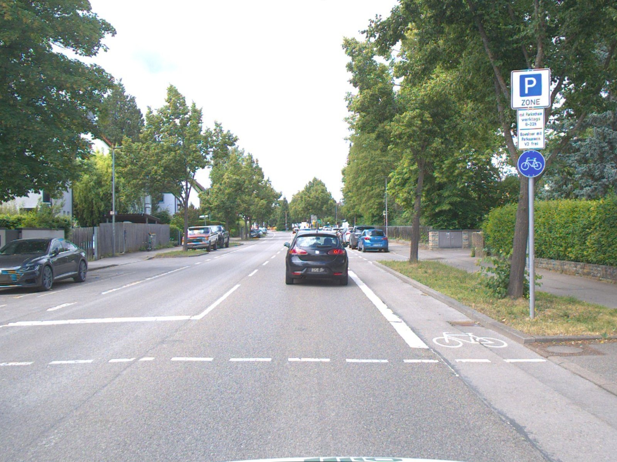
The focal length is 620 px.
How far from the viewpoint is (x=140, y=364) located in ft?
22.9

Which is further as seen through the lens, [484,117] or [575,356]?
[484,117]

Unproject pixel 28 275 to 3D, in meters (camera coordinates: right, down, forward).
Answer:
(-7.42, 1.13, 16.68)

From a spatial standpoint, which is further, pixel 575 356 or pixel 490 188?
pixel 490 188

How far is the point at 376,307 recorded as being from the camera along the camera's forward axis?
485 inches

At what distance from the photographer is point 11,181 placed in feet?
66.7

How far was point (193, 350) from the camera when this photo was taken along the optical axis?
25.7 feet

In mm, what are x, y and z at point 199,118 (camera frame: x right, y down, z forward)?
(-7110, -7054, 40872)

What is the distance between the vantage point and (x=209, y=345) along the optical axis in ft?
26.7

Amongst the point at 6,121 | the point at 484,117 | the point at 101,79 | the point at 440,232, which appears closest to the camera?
the point at 484,117

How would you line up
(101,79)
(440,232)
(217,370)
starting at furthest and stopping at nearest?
(440,232), (101,79), (217,370)

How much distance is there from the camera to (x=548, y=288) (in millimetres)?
15022

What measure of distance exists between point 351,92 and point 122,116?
5365 centimetres

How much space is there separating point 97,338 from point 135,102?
70.1m

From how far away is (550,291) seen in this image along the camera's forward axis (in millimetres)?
14371

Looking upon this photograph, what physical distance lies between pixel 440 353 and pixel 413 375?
4.42ft

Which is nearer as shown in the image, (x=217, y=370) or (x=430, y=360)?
(x=217, y=370)

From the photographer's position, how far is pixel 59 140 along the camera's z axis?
827 inches

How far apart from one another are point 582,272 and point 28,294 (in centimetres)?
1515

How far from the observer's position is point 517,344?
8.32m

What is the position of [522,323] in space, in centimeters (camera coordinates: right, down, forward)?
(330, 136, 953)

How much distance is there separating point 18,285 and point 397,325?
1108cm

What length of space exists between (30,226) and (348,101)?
598 inches
